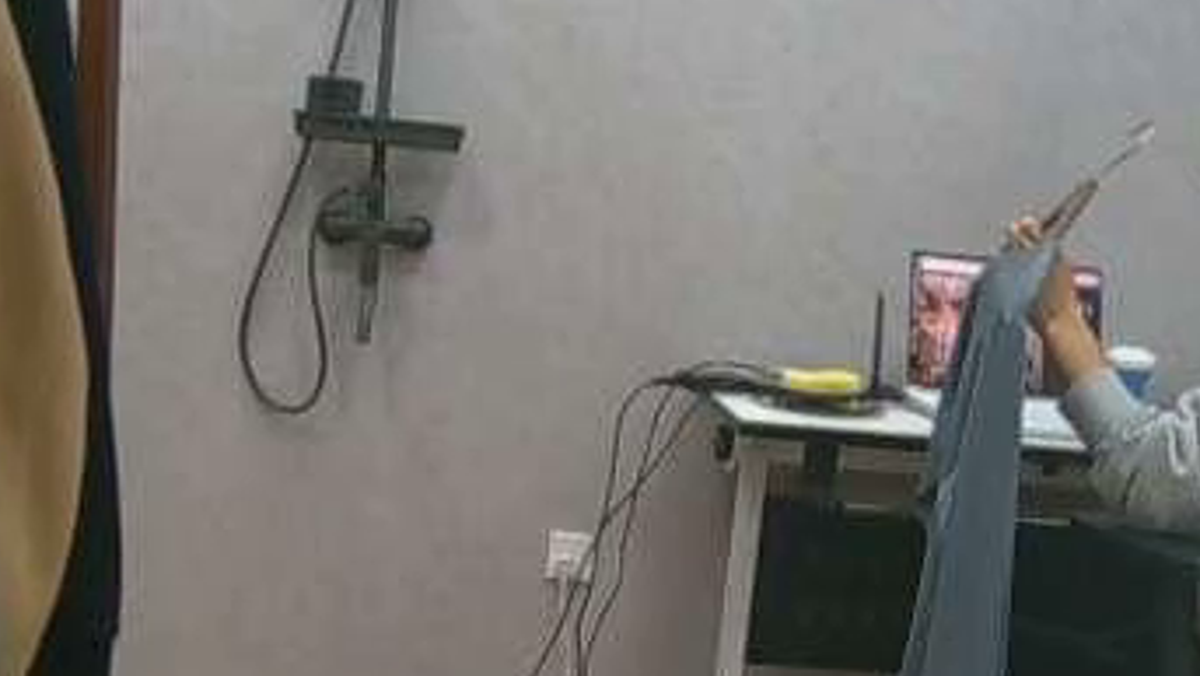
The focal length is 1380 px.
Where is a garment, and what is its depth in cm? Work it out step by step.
Position in the image: (960, 628)
Opposite edges: (927, 548), (1014, 559)
Size in the image = sqrt((1014 - 927)^2 + (559 - 548)^2) = 88 px
Real size ≈ 9.3 cm
Distance from the camera = focal length * real size / size in the image = 1380 * 9.3 / 88 = 145.8 cm
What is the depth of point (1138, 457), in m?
1.560
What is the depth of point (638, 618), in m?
2.545
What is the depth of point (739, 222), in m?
2.435
